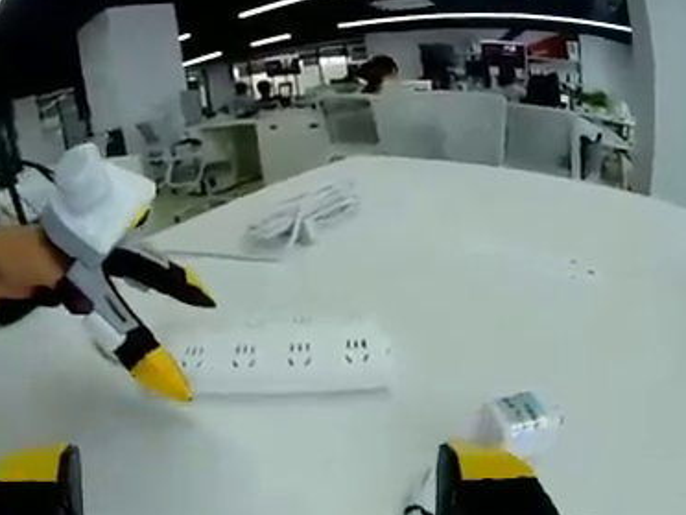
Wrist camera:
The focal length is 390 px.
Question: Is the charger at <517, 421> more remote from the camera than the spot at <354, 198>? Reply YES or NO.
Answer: NO

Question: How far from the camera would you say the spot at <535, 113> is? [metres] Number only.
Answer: 1.604

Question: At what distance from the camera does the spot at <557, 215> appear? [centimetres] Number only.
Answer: 64.5

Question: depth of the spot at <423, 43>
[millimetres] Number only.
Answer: 4673

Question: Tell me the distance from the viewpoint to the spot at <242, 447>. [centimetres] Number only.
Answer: 24.0

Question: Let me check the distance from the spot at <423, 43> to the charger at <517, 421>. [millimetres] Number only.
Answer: 5475

